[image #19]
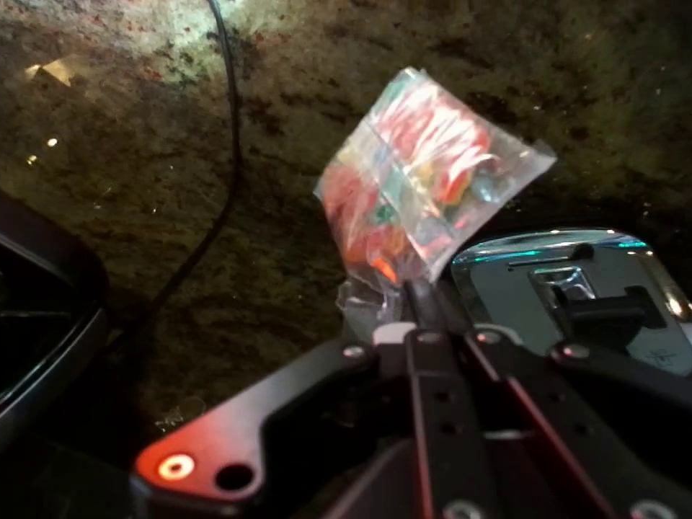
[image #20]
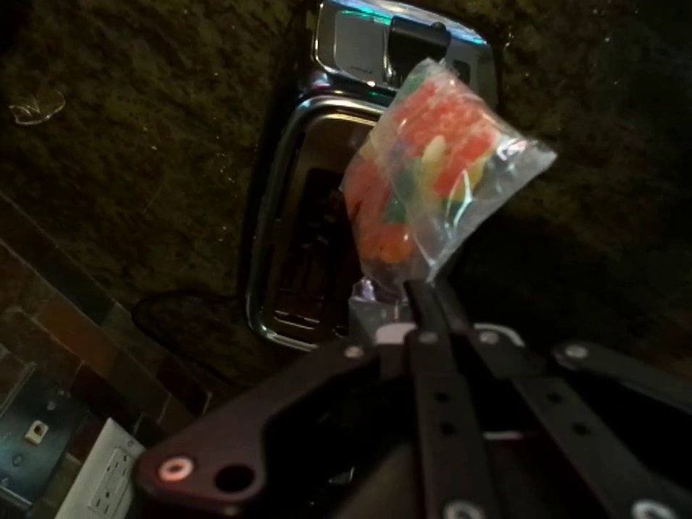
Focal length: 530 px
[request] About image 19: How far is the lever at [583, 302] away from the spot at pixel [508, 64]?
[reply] Around 16.0 cm.
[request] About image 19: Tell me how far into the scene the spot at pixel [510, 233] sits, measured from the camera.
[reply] Approximately 36.5 cm.
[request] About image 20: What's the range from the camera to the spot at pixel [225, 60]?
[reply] It's roughly 46.7 cm from the lens.
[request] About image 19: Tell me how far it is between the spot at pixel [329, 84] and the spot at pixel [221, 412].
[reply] I'd say 28.7 cm.
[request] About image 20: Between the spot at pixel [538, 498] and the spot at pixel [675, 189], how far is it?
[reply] Approximately 52.3 cm.
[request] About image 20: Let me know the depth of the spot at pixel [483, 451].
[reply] Somewhere near 8.3 cm.
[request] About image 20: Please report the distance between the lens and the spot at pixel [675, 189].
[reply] 51.1 cm from the camera.
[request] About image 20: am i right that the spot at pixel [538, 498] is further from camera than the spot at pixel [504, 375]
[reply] nope
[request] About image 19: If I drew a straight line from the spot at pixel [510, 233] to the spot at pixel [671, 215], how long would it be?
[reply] The distance is about 13.4 cm.
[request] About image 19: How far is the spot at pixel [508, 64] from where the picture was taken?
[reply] The depth is 34.2 cm.
